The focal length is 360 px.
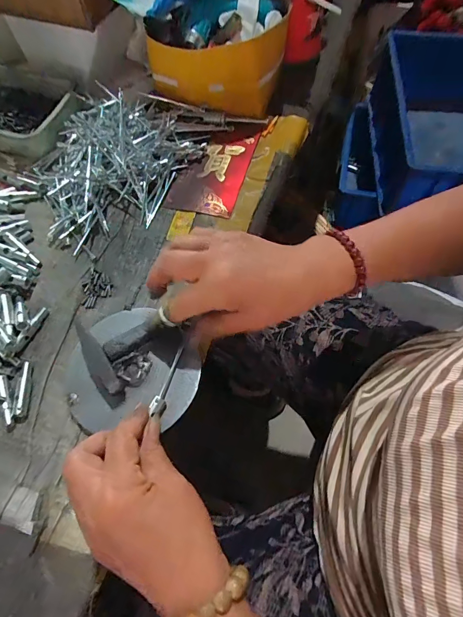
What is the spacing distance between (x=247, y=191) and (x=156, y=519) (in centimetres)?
35.0

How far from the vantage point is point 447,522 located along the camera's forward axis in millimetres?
219

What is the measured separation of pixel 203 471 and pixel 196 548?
550 mm

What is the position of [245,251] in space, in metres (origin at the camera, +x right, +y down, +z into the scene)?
(0.012, -0.047, 0.294)

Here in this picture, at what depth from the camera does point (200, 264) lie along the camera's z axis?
284 mm

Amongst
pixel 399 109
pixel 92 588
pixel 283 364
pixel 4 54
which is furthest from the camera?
pixel 399 109

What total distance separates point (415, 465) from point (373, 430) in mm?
108

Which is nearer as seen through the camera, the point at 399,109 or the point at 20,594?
the point at 20,594

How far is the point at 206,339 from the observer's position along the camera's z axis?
31.8 cm

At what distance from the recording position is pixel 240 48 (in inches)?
16.70

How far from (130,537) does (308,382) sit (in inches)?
11.43

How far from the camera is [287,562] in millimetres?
381

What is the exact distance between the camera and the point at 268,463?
0.80 m

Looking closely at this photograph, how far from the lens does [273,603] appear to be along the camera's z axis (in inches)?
13.61

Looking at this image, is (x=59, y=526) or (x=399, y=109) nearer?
(x=59, y=526)

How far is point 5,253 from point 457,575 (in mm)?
482

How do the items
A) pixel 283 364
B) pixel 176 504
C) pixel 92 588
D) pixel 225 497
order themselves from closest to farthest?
pixel 176 504 < pixel 92 588 < pixel 283 364 < pixel 225 497

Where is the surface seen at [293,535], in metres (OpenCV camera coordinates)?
(0.072, 0.262, 0.411)

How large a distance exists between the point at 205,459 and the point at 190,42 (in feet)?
2.39

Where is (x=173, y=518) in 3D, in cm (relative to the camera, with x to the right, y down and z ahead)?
(-3.8, 13.9, 23.5)

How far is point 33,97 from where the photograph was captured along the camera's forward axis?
0.52m

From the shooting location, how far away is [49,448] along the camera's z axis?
12.35 inches

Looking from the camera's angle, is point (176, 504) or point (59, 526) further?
point (59, 526)
